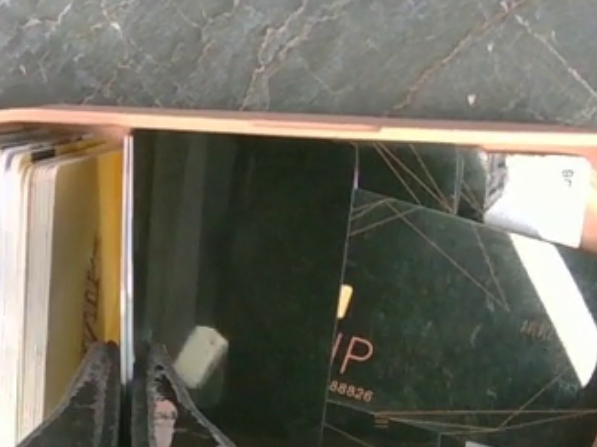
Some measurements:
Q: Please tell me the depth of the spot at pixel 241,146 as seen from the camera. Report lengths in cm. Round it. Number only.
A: 19
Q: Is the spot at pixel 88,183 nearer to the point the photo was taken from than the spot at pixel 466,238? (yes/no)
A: Yes
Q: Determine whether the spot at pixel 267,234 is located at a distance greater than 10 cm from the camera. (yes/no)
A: Yes
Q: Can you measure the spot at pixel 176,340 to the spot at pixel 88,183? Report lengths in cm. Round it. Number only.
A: 5
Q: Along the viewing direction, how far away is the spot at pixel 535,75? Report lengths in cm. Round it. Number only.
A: 21
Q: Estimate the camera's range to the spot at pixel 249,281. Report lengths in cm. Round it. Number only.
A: 19
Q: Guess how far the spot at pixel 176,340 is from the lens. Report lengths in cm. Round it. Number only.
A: 19
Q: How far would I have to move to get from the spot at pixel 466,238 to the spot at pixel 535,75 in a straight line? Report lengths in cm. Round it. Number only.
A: 4
